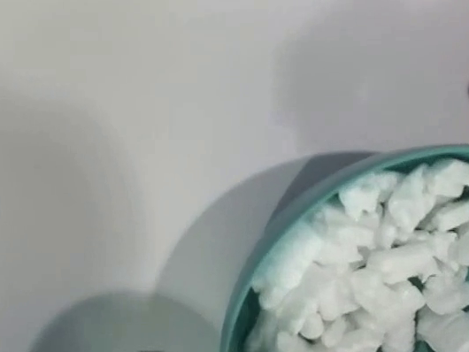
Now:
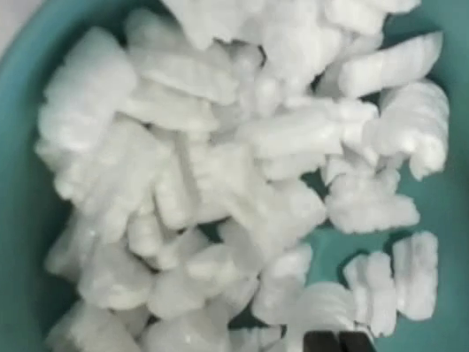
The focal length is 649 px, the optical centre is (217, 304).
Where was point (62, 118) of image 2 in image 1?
[280, 269]
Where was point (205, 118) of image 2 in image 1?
[353, 255]
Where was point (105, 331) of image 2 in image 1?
out of view
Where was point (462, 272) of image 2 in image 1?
out of view
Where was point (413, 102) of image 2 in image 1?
out of view
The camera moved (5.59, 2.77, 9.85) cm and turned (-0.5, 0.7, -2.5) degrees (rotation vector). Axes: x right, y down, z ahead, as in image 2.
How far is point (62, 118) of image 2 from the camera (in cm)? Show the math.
Match in image 1: (280, 269)
Lens distortion: small
Corrected for the turn = (280, 269) rotated by (0.5, -0.7, 2.5) degrees = (274, 266)
Shift in x = 274 - 62 = 212 px
Pixels from centre = 274 - 217 = 57 px
Depth = (focal length * move right - pixels from centre * move ahead) / shift = (649 * 5.59 - 57 * 9.85) / 212 = (3627.91 - 561.45) / 212 = 3066.46 / 212 = 14.5 cm
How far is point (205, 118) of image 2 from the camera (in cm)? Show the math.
Match in image 1: (353, 255)
Lens distortion: small
Corrected for the turn = (353, 255) rotated by (0.5, -0.7, 2.5) degrees = (347, 255)
Shift in x = 347 - 205 = 142 px
Pixels from centre = 347 - 217 = 130 px
Depth = (focal length * move right - pixels from centre * move ahead) / shift = (649 * 5.59 - 130 * 9.85) / 142 = (3627.91 - 1280.5) / 142 = 2347.41 / 142 = 16.5 cm
